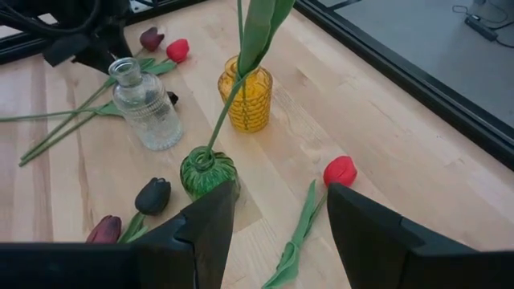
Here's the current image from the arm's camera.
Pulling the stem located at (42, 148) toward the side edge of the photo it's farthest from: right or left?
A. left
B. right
B.
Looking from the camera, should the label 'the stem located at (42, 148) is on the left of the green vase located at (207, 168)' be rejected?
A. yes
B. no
B.
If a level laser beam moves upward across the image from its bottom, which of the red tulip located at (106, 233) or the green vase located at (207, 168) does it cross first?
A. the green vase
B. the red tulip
B.
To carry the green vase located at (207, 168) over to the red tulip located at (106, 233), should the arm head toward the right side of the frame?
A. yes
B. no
B.
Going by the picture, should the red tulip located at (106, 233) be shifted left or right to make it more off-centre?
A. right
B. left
B.
